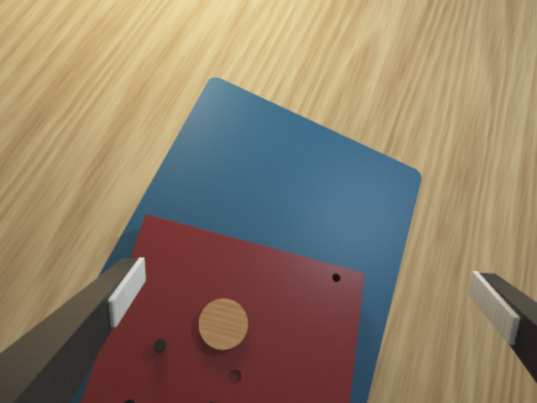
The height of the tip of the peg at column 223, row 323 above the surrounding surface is 0.8 cm.
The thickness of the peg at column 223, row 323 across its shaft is 4.2 cm.
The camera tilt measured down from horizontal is 65°.
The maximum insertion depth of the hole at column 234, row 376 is 0.4 cm.
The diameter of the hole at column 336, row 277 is 0.9 cm.
